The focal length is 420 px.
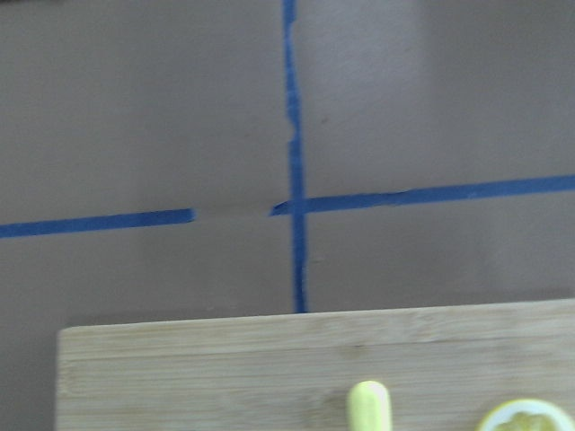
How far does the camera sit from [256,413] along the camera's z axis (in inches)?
9.93

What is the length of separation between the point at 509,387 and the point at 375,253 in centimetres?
10.9

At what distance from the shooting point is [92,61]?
1.018 ft

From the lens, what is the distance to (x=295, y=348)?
0.838 ft

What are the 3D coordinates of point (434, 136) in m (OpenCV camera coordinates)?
(0.098, -0.052, 0.280)

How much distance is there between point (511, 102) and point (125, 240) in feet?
0.919

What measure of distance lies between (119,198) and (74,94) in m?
0.088

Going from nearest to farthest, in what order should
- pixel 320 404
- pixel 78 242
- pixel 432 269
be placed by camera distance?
pixel 320 404
pixel 432 269
pixel 78 242

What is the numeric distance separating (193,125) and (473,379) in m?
0.245

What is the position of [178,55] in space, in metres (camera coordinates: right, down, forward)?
(-0.081, -0.116, 0.304)

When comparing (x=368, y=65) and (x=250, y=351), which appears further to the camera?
(x=368, y=65)

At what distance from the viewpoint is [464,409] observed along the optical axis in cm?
24.1

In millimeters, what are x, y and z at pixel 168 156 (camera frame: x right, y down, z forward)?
(-86, -41, 296)

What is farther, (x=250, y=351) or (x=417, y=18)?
(x=417, y=18)

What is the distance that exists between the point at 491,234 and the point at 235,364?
7.21 inches

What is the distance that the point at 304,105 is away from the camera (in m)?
0.290

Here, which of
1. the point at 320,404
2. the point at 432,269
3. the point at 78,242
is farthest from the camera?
the point at 78,242

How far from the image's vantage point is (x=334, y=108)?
0.288 m

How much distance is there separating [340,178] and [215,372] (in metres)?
0.149

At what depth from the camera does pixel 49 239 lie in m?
0.297

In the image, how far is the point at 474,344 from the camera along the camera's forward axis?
246 millimetres

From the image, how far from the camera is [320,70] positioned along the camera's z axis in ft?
0.959

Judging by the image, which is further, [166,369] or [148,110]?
[148,110]
